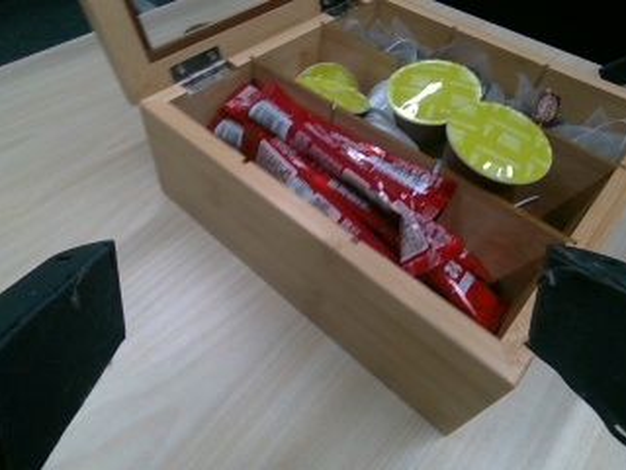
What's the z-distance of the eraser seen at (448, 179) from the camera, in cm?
I can't answer that: there isn't an eraser in the photo.

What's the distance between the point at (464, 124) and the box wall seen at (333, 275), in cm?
About 10.1 cm.

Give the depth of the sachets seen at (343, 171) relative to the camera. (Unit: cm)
About 21.2 cm.

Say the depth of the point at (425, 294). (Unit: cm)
About 17.4 cm.

